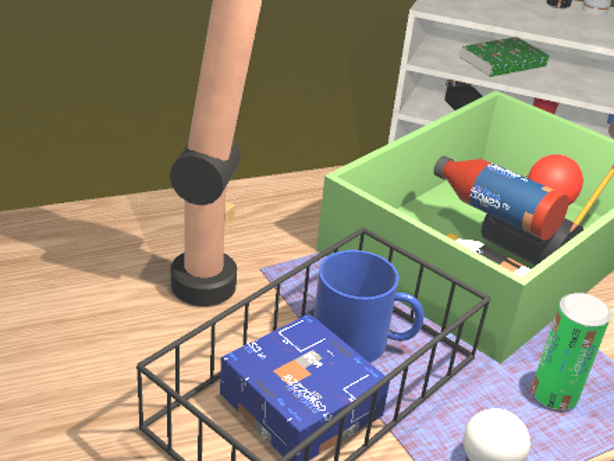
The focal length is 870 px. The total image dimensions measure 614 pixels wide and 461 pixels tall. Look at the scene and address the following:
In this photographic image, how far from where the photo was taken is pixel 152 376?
85.1 centimetres

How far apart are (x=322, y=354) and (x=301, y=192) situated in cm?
42.4

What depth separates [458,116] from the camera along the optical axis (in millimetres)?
1320

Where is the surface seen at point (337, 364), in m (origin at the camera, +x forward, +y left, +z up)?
(0.945, -0.033, -0.145)

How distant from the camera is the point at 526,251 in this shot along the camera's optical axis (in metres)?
1.19

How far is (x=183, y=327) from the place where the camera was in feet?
3.47

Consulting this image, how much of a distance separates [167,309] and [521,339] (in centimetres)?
43.4

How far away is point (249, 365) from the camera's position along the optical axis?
3.054 ft

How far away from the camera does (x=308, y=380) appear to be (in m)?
0.92

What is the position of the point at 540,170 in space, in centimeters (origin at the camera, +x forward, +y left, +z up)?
(119.8, -31.4, 8.0)

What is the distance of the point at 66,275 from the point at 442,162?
52.5cm

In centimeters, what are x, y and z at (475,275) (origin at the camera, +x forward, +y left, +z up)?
(102.9, -19.6, -5.2)

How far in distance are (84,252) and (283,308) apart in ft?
0.94

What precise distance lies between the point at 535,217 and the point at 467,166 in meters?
0.12

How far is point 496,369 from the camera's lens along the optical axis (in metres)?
1.04

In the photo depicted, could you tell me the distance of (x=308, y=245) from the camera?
1.22 meters

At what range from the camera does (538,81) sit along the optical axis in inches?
95.74

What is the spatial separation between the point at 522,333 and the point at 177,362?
0.42m
